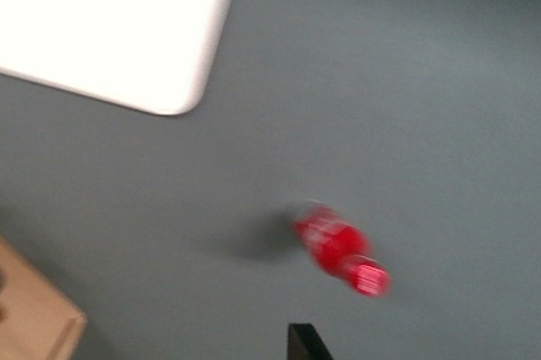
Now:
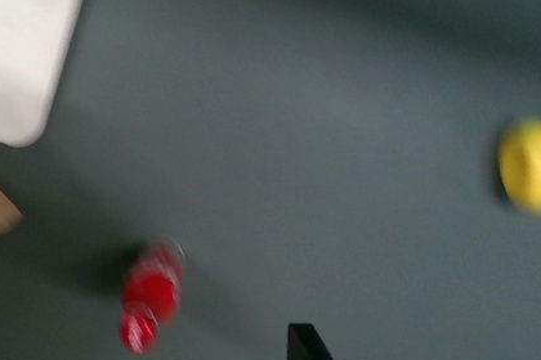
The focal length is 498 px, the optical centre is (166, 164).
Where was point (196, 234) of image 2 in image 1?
[348, 194]
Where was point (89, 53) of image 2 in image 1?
[242, 20]
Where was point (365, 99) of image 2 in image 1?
[510, 55]
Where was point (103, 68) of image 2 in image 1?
[256, 35]
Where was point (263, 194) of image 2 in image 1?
[413, 152]
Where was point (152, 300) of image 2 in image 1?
[359, 251]
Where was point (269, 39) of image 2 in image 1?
[419, 0]
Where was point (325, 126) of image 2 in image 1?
[472, 83]
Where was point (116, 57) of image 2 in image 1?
[269, 23]
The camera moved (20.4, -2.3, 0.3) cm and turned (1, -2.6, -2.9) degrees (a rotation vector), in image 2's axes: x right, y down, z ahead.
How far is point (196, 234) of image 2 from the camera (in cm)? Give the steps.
In image 1: (348, 194)
Lens distortion: small
With the camera's turn undone = (348, 194) rotated by (-1, 2.6, 2.9) degrees = (372, 213)
Parallax in x = 372 − 196 = 176 px
Pixels from centre = 372 − 166 = 206 px
Depth = (focal length × move right − pixels from centre × move ahead) ÷ parallax = (498 × 20.4 − 206 × 0.3) ÷ 176 = (10159.2 − 61.8) ÷ 176 = 10097.4 ÷ 176 = 57.4 cm
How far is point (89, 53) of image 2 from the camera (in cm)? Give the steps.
In image 1: (242, 20)
Lens distortion: small
With the camera's turn undone = (242, 20) rotated by (-1, 2.6, 2.9) degrees = (272, 33)
Parallax in x = 272 − 89 = 183 px
Pixels from centre = 272 − 166 = 106 px
Depth = (focal length × move right − pixels from centre × move ahead) ÷ parallax = (498 × 20.4 − 106 × 0.3) ÷ 183 = (10159.2 − 31.8) ÷ 183 = 10127.4 ÷ 183 = 55.3 cm
